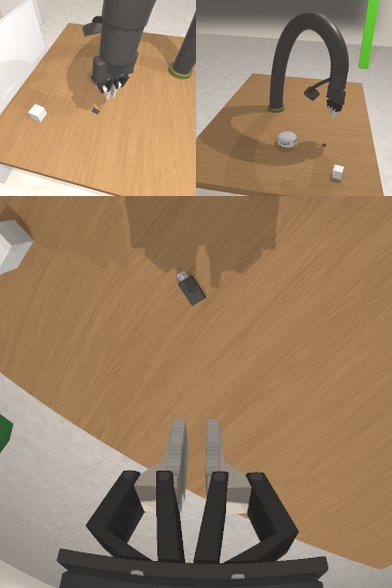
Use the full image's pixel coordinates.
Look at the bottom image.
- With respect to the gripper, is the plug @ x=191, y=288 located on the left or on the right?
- For the plug @ x=191, y=288, it's left.
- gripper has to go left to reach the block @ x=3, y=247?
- yes
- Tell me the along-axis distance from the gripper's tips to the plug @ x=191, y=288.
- That'd be 12.8 centimetres.
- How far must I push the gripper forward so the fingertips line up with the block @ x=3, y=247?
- Around 11.1 centimetres to go.
